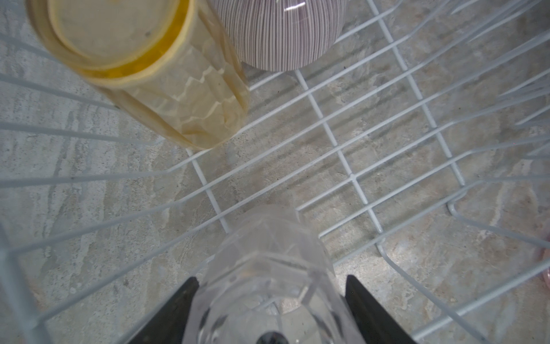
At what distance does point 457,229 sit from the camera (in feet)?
0.589

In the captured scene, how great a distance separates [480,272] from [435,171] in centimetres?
9.5

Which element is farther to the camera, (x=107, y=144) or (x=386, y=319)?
(x=107, y=144)

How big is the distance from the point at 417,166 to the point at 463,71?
3.82 inches

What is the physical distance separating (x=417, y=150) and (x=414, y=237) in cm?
7.6

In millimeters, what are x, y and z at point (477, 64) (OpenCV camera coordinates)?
(198, -100, 185)

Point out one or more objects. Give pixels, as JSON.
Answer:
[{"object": "clear tumbler", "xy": [268, 253]}]

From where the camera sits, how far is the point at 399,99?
18.4cm

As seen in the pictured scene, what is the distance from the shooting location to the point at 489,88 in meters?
0.184

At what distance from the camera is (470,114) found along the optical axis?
183 mm

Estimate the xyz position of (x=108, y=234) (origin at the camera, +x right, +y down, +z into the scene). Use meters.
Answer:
(-0.154, 0.051, 0.183)

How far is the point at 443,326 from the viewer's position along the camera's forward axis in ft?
0.579

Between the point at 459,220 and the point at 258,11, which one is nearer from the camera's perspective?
the point at 258,11

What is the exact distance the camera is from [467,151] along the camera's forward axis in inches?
7.15

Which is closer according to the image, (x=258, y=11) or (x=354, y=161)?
(x=258, y=11)

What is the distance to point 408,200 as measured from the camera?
0.181 m

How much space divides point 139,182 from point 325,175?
0.178 metres

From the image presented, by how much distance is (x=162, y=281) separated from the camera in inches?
7.12
